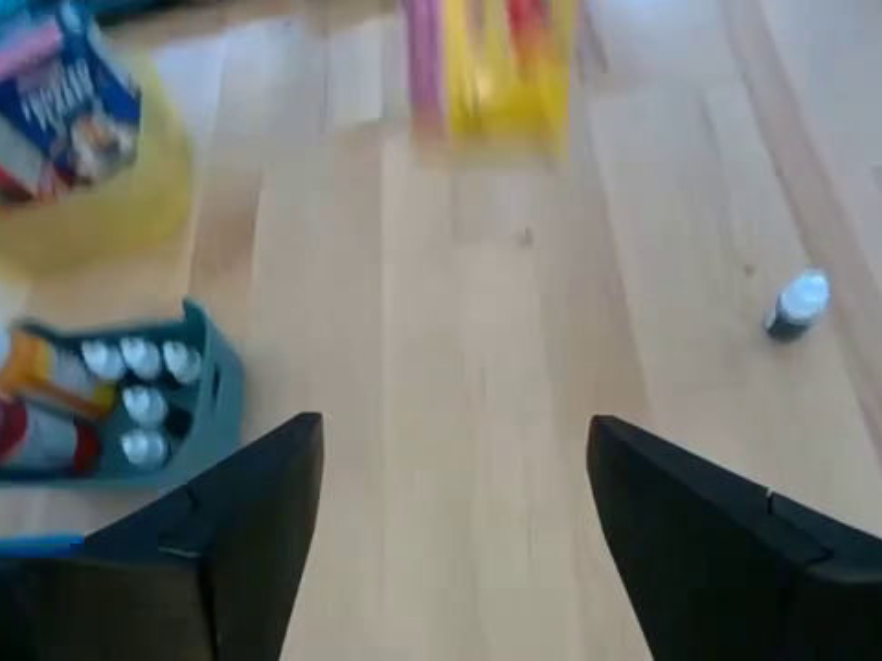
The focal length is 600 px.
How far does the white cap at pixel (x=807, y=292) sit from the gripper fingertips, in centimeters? about 23.9 centimeters
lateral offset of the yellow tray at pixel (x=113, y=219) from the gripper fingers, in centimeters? 21.1 centimeters left
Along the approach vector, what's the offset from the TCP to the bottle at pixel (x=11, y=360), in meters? about 0.197 meters
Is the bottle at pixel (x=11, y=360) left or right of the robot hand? left
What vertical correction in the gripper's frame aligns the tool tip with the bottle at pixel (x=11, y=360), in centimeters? 6.5 centimeters down
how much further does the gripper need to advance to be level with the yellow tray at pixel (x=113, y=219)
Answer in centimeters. about 32.1 centimeters
